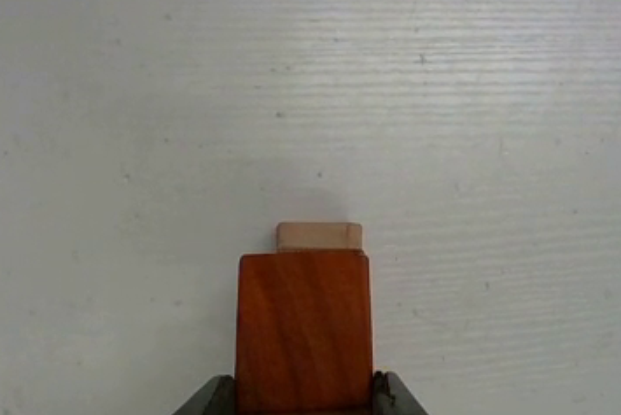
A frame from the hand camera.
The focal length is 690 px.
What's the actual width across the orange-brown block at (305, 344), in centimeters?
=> 3.1 cm
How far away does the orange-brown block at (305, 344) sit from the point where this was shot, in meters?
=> 0.157 m
